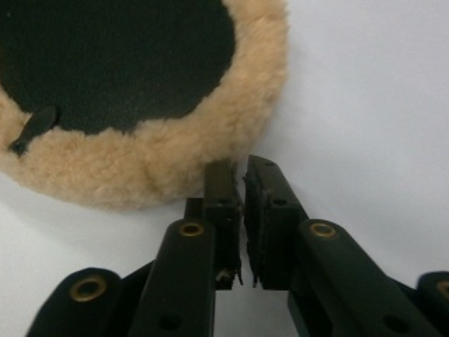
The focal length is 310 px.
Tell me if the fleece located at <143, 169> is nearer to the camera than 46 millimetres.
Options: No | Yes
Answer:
No
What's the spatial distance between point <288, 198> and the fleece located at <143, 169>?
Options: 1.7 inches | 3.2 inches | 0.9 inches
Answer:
1.7 inches
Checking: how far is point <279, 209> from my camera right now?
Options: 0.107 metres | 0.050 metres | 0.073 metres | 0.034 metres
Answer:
0.073 metres
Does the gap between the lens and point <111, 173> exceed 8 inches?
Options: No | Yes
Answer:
No
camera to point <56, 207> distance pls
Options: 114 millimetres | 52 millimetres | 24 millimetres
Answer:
114 millimetres
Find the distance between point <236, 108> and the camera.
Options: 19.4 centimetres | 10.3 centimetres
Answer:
10.3 centimetres
